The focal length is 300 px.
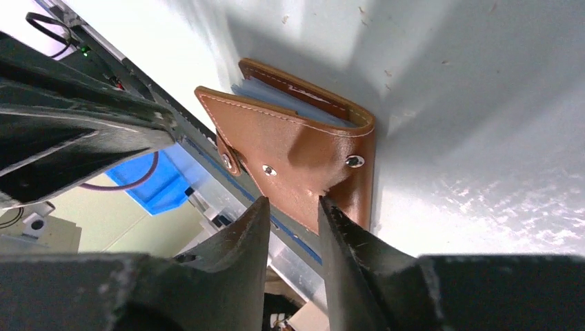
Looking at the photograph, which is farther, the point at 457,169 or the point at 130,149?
the point at 130,149

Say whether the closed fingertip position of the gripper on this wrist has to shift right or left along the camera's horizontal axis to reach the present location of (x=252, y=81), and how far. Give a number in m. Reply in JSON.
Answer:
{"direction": "left", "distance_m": 0.018}

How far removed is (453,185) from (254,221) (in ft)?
0.22

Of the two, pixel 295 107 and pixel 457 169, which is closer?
pixel 457 169

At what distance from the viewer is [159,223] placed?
5.413ft

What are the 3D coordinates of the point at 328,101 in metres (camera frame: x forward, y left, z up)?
(0.108, -0.012, 0.024)

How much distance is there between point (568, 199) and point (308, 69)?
84mm

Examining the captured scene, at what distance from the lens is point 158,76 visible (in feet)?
0.87

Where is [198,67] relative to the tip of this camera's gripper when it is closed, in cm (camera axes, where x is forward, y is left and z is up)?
(3.2, 5.9, 7.8)

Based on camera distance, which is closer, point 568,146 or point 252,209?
point 568,146

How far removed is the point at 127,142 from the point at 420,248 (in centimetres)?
15.6

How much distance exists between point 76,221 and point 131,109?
146.0cm

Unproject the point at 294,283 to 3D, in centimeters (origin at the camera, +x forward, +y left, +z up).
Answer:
(59.3, 0.0, -23.3)

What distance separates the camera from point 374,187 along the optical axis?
0.13m

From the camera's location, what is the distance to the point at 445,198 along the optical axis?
0.341ft

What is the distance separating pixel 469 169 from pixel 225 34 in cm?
11.2

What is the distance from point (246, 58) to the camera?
0.13m

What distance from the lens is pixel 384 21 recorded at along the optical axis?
7.4 cm

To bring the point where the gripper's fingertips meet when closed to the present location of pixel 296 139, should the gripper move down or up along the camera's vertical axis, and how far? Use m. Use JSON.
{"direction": "up", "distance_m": 0.028}

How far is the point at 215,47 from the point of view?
14.8 cm

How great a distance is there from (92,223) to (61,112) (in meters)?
1.50

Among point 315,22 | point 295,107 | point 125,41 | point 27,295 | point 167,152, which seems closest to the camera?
point 27,295

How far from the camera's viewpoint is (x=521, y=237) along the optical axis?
3.57 inches

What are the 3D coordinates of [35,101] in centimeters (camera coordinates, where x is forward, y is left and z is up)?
(12.2, 10.8, 2.7)

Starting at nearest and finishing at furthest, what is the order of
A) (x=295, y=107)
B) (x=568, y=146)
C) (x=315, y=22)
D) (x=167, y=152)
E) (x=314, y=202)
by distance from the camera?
(x=568, y=146) < (x=315, y=22) < (x=295, y=107) < (x=314, y=202) < (x=167, y=152)

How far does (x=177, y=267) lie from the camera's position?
0.04 meters

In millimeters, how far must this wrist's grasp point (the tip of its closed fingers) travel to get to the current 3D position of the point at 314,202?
12
